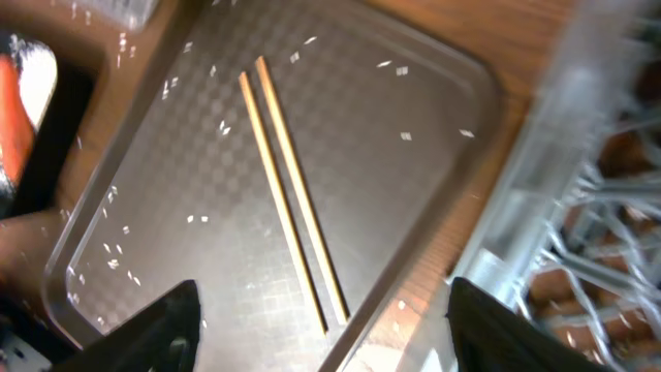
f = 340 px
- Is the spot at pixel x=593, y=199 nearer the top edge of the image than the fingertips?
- yes
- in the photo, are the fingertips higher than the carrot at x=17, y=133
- no
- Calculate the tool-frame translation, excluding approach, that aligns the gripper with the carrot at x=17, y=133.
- 325 millimetres left, then 25 millimetres down
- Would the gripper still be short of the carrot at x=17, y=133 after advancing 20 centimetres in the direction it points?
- yes
